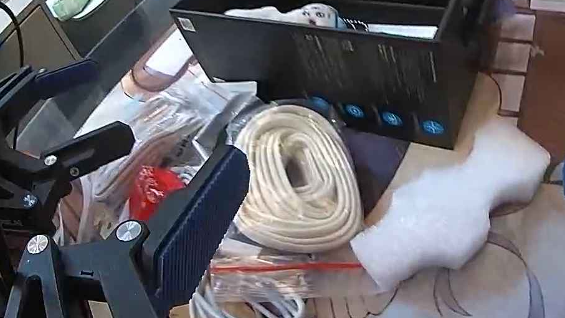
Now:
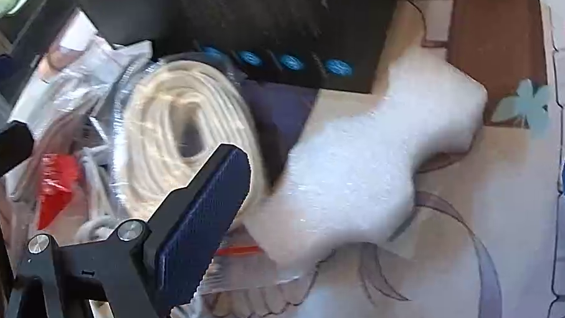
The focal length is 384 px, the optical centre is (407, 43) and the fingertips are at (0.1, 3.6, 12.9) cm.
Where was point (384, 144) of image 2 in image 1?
[466, 192]
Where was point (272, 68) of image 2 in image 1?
[373, 121]
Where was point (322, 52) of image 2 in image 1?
[421, 113]
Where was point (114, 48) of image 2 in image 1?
[214, 81]
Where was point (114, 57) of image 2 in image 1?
[215, 89]
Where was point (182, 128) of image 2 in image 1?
[288, 162]
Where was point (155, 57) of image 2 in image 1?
[264, 98]
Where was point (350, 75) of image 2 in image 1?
[440, 134]
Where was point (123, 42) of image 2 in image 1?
[225, 77]
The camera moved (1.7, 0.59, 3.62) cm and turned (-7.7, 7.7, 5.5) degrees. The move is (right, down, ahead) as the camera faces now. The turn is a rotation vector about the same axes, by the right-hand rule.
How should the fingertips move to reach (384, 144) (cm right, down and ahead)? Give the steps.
Match in image 1: (466, 192)
Lens distortion: too large to triangulate
Estimated depth: about 11.8 cm
Right of the camera = (x - centre x) * depth / focal length = (384 - 407) * 11.8 / 384 = -0.7 cm
Down from the camera = (y - centre y) * depth / focal length = (144 - 43) * 11.8 / 384 = 3.1 cm
Offset = (right, down, depth) - fingertips = (-0.7, 3.1, 11.8) - (0.1, 3.6, 12.9) = (-0.8, -0.5, -1.1) cm
Between the fingers? yes
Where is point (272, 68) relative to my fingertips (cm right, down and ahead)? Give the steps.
Match in image 1: (373, 121)
Lens distortion: too large to triangulate
Estimated depth: about 16.0 cm
Right of the camera: about -5.9 cm
Down from the camera: about 1.1 cm
Offset = (right, down, depth) - fingertips = (-5.9, 1.1, 16.0) - (0.1, 3.6, 12.9) = (-6.0, -2.5, 3.1) cm
Between the fingers? no
